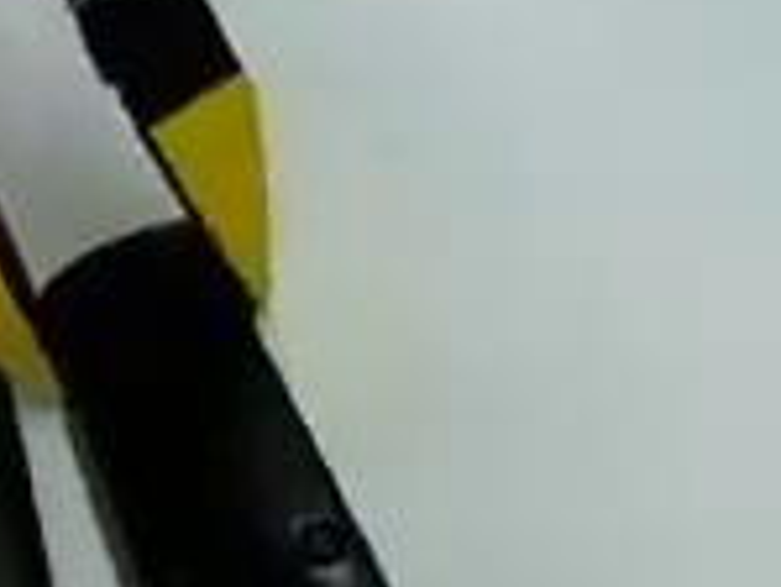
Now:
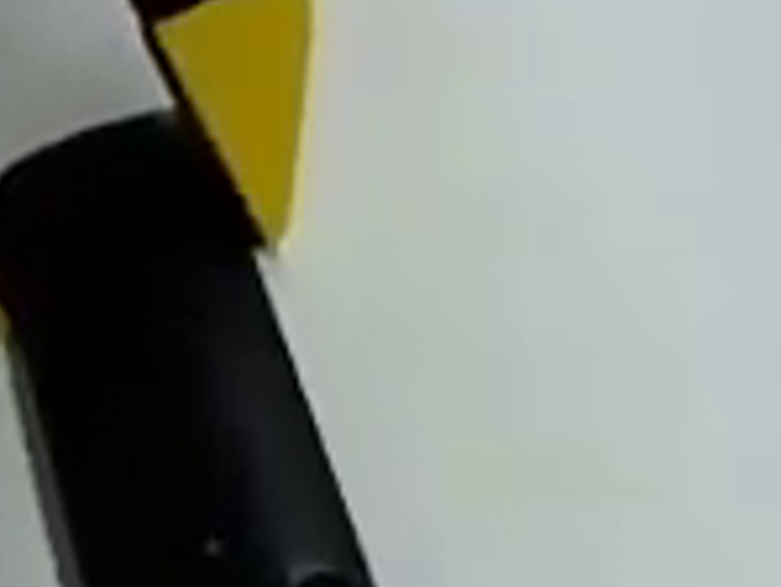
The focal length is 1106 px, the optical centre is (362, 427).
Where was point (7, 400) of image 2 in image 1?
[66, 451]
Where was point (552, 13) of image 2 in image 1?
[471, 114]
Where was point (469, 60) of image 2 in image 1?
[408, 159]
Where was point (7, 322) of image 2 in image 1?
[61, 387]
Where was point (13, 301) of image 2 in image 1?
[64, 370]
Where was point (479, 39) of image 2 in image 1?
[415, 142]
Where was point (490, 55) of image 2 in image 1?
[424, 152]
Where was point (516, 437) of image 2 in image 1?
[470, 422]
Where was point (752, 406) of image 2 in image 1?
[659, 371]
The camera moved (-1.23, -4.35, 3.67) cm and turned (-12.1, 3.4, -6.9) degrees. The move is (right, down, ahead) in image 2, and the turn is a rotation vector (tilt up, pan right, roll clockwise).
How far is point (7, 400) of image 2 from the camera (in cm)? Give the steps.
Same point in image 1: (66, 451)
Lens distortion: too large to triangulate
Depth by eye ~ 17.1 cm
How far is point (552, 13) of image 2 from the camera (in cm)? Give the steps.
Same point in image 1: (471, 114)
Lens distortion: too large to triangulate
Depth by eye ~ 19.1 cm
